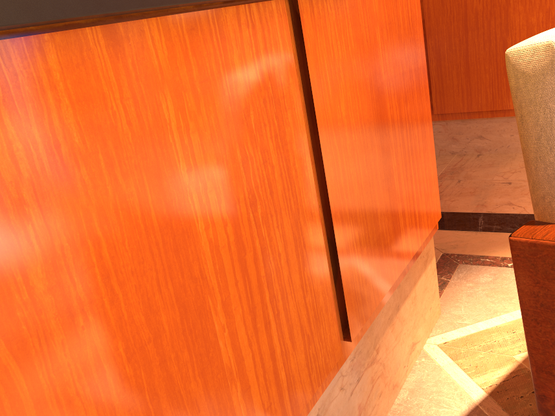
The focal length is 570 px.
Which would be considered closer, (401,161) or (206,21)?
(206,21)

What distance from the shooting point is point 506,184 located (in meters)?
3.14

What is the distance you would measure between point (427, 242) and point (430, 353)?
0.35 metres

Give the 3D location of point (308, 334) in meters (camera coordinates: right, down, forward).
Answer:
(0.06, 0.25, 1.13)

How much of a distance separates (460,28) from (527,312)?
2669mm

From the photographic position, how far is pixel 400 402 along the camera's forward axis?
1646 millimetres

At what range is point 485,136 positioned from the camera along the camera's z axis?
12.1ft

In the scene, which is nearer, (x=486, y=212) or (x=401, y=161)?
(x=401, y=161)

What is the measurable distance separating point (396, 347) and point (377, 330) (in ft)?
0.53

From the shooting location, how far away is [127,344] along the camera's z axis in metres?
0.72

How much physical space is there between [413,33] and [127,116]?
115cm

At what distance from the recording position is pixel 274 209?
1.01m

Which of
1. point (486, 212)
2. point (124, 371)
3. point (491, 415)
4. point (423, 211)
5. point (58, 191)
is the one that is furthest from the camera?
point (486, 212)

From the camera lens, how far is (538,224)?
4.06 feet

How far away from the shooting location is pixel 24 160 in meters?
0.59

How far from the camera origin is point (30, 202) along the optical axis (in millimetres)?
602

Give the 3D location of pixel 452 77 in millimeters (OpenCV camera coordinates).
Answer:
(1109, -826, 3620)

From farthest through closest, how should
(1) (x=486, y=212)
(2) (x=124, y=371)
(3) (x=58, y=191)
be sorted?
(1) (x=486, y=212)
(2) (x=124, y=371)
(3) (x=58, y=191)

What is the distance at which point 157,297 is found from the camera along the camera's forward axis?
2.52ft

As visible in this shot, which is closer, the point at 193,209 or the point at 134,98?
the point at 134,98

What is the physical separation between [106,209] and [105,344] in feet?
0.53

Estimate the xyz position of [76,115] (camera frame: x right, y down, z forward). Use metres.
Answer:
(-0.23, -0.11, 0.65)

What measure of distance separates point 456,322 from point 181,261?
1.42 meters
